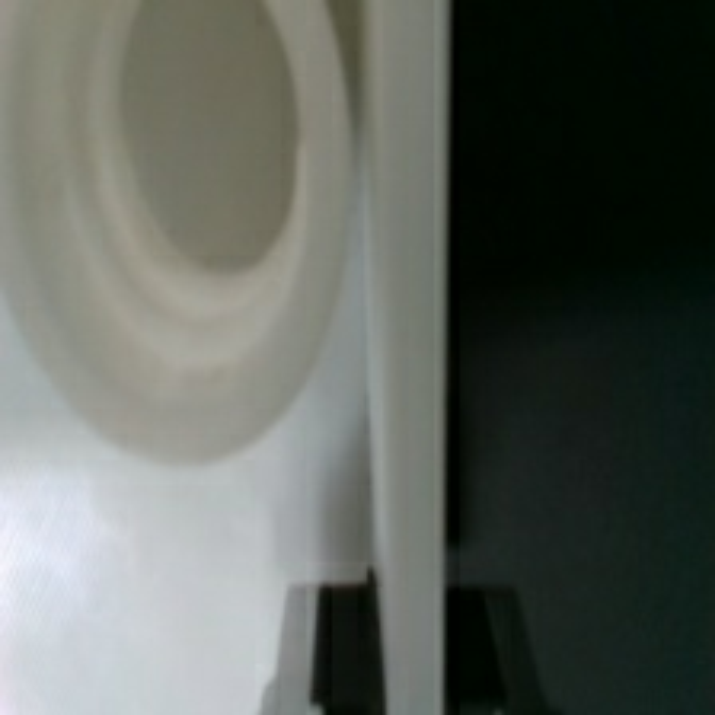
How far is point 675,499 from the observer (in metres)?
0.10

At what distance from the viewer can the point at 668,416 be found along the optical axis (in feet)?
0.31

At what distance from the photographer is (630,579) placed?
4.02 inches

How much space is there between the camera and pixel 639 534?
0.10 meters

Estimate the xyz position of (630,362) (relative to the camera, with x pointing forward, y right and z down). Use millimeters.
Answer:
(92, 49, 1)

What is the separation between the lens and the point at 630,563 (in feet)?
0.33

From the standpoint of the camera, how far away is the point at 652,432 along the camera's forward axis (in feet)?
0.31

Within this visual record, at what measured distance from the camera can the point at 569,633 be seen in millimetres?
104

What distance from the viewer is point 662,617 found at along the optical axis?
105mm

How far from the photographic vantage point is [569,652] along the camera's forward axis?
0.10 meters
